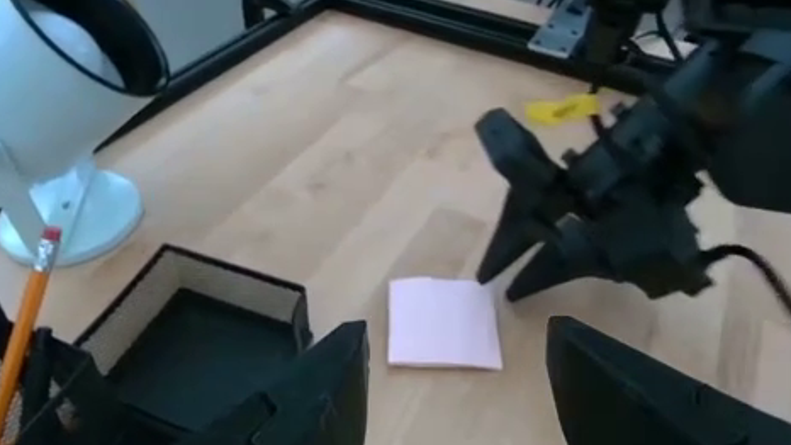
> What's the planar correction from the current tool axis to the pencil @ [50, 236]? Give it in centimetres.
Left 16.2 centimetres and down 2.3 centimetres
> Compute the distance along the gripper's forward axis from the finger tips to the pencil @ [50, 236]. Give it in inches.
4.8 inches
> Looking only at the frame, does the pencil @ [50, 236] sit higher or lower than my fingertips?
Higher
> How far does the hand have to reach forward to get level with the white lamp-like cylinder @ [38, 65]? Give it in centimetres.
21.3 centimetres
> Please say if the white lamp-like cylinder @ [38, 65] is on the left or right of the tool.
Left
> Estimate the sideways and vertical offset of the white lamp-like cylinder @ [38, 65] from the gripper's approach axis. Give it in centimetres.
Left 20.9 centimetres and up 4.4 centimetres
